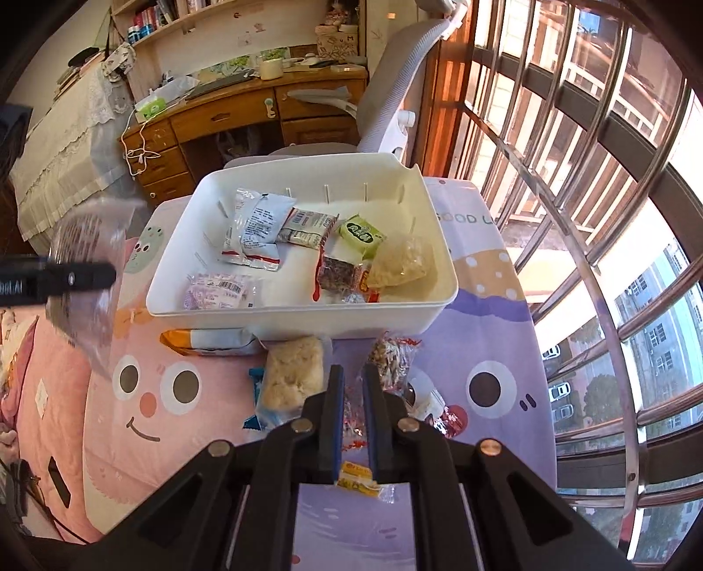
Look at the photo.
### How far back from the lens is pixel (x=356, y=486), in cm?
20.2 centimeters

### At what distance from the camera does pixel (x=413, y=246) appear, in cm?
26.3 centimeters

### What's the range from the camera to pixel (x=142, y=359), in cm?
28.3 centimeters

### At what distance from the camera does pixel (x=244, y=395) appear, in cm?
26.5 centimeters

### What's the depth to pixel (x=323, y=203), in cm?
40.5 centimeters

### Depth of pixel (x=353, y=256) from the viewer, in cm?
34.7 centimeters

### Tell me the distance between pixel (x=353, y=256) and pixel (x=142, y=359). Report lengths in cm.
33.2 centimeters

